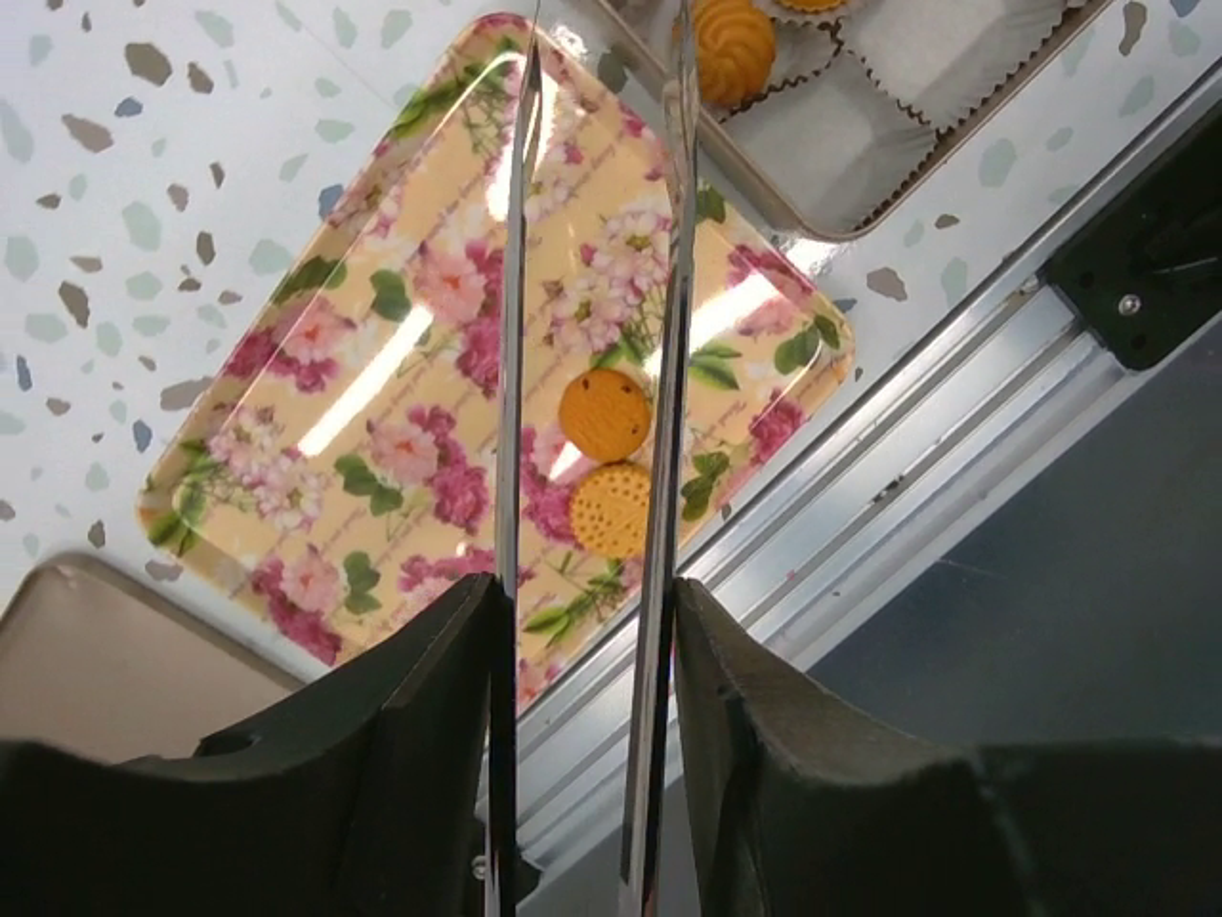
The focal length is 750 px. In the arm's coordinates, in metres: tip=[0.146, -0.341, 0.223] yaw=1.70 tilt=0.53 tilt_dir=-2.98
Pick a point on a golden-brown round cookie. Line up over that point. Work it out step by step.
Golden-brown round cookie: at (604, 405)
Where the gripper would land: (606, 385)
Error right in the image ≈ -0.001 m
Error up in the image ≈ -0.010 m
Image right, in the arm's axes = (cos(yaw), sin(yaw)) = (cos(1.70), sin(1.70)) = (-0.129, 0.992)
Image up, in the arm's axes = (-sin(yaw), cos(yaw)) = (-0.992, -0.129)
Move = error right × image right + error up × image up = -0.001 × (-0.129, 0.992) + (-0.010) × (-0.992, -0.129) = (0.010, 0.000) m
Target = tip + move = (0.146, -0.341) + (0.010, 0.000) = (0.156, -0.341) m
Length of the move = √(0.010² + 0.000²) = 0.010 m
Lined up before the move (within 0.02 m)? 0.010 < 0.02, so yes
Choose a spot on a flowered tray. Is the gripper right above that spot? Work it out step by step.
Flowered tray: at (319, 488)
Where the gripper would land: (606, 385)
Error right in the image ≈ -0.139 m
Error up in the image ≈ -0.054 m
Image right, in the arm's axes = (cos(yaw), sin(yaw)) = (cos(1.70), sin(1.70)) = (-0.129, 0.992)
Image up, in the arm's axes = (-sin(yaw), cos(yaw)) = (-0.992, -0.129)
Move = error right × image right + error up × image up = -0.139 × (-0.129, 0.992) + (-0.054) × (-0.992, -0.129) = (0.071, -0.131) m
Target = tip + move = (0.146, -0.341) + (0.071, -0.131) = (0.217, -0.472) m
Length of the move = √(0.071² + (-0.131)²) = 0.149 m
Lined up (within 0.02 m)? 0.149 ≥ 0.02, so no
